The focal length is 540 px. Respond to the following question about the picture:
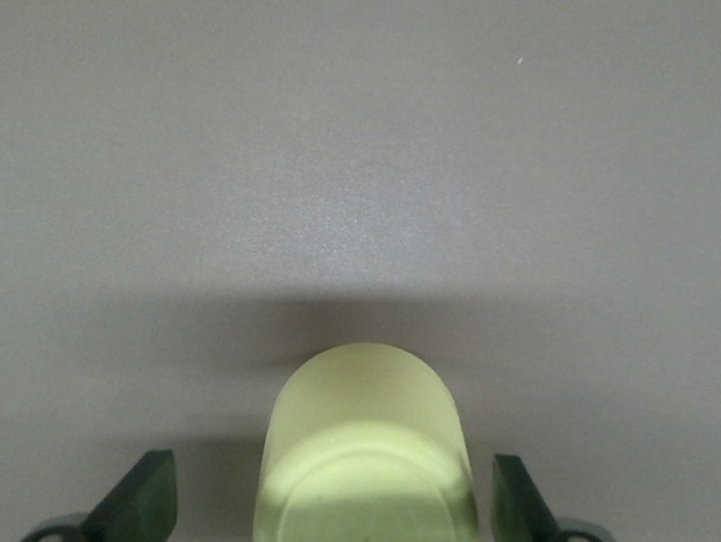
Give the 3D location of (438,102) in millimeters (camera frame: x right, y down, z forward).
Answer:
(31, -68, 214)

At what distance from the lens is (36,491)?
212mm

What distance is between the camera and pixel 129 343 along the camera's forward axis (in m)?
0.213

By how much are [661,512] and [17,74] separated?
1.023 feet

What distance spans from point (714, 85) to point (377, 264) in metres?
0.157

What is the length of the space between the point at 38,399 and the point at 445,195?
179 millimetres

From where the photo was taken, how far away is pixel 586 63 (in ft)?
0.704

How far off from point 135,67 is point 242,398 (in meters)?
0.137

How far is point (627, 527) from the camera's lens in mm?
213

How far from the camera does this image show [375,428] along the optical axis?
0.135 m

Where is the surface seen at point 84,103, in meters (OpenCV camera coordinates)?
(-0.109, -0.066, 0.213)

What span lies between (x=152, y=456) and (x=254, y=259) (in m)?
0.089

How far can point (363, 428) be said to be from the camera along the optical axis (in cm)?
13.5

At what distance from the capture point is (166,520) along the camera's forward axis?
0.144 metres

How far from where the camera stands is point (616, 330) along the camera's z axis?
21.4 centimetres

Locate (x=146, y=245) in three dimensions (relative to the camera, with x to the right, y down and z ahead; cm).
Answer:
(-8.4, -1.0, 21.3)

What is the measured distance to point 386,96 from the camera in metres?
0.214

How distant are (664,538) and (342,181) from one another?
195mm
